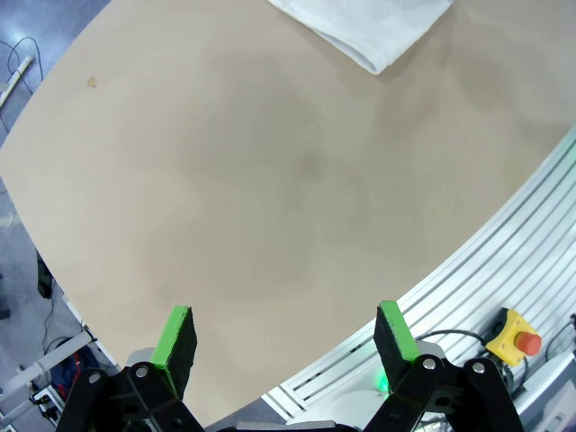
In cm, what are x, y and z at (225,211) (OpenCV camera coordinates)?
(-7.3, -1.2, 38.1)

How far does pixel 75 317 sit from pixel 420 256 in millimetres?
1665

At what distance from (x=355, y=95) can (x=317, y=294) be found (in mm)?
237

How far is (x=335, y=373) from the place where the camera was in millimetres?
527

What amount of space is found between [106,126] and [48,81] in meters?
0.169

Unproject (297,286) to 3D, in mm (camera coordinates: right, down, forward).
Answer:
(12, 78, 381)

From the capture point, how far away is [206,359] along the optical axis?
1.318 ft

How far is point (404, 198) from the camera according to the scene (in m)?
0.360

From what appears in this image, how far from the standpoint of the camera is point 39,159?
40.4cm

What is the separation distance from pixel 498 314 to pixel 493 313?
0.037 ft

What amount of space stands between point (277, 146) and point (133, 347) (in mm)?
344

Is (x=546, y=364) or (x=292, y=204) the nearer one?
(x=292, y=204)

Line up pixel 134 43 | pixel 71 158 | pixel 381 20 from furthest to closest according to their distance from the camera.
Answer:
pixel 71 158, pixel 134 43, pixel 381 20

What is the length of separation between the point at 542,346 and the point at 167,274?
70.7 cm

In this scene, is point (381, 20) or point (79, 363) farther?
point (79, 363)

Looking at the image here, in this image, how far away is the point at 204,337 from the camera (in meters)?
0.399

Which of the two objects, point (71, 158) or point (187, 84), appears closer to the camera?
point (187, 84)

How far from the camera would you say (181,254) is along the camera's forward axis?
1.284 ft

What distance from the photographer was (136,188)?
39.0 centimetres

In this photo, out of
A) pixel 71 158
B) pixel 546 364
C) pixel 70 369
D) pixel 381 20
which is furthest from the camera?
pixel 70 369

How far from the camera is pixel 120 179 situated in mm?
392

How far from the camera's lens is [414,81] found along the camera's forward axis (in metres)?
0.345

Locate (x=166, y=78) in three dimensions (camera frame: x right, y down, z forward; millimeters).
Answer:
(-155, -183, 374)
